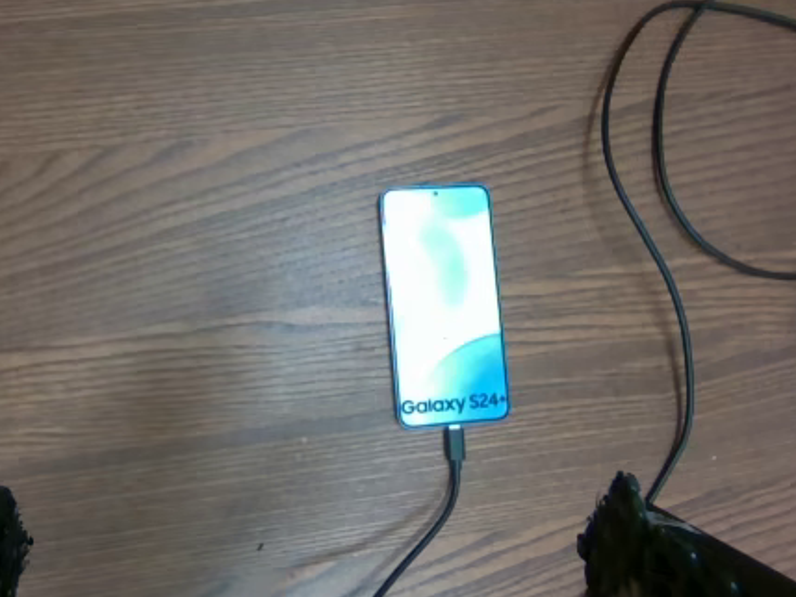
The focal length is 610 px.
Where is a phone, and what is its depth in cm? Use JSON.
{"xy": [436, 217], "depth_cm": 40.1}
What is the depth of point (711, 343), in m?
0.426
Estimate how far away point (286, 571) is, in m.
0.381
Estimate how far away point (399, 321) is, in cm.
39.4
